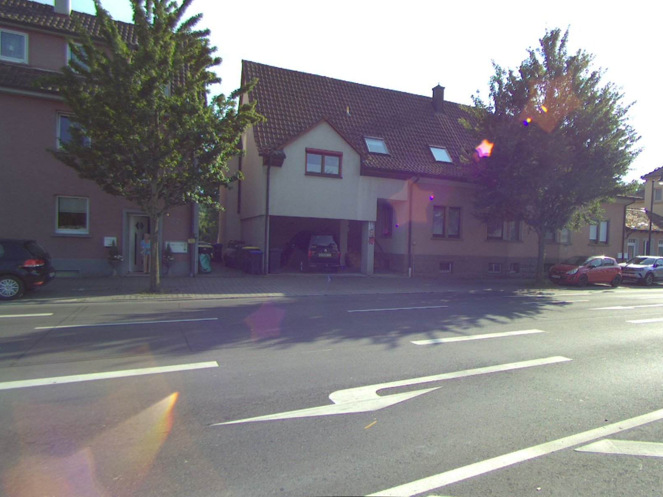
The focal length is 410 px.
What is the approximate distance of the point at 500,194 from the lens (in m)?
17.5

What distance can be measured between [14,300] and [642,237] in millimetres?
32565

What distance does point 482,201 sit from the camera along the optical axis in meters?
18.0

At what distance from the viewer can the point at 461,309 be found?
1005 cm

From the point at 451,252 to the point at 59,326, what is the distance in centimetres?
1692

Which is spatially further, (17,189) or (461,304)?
(17,189)

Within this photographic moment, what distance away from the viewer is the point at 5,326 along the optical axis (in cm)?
737

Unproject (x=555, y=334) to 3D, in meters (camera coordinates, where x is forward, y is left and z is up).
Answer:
(7.22, -4.11, -1.51)

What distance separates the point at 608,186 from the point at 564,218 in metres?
2.30

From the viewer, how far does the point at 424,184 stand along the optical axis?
19.8m

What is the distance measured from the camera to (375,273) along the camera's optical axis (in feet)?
61.3

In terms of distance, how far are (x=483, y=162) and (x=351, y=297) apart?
8.83 meters

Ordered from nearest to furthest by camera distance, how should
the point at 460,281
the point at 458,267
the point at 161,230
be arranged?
1. the point at 161,230
2. the point at 460,281
3. the point at 458,267

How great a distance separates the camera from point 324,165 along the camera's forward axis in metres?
18.0

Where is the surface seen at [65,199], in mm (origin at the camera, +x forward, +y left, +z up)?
(14828, 9180, 1650)

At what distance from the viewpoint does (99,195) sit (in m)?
15.0

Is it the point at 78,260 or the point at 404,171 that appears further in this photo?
the point at 404,171

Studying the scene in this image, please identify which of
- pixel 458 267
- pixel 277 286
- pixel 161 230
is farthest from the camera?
pixel 458 267

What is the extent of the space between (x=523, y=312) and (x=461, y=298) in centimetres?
265

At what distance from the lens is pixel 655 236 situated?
2649cm

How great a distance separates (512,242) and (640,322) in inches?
531

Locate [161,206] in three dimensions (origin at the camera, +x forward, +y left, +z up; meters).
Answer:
(12.71, 5.10, 1.23)

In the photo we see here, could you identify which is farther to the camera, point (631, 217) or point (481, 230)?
point (631, 217)
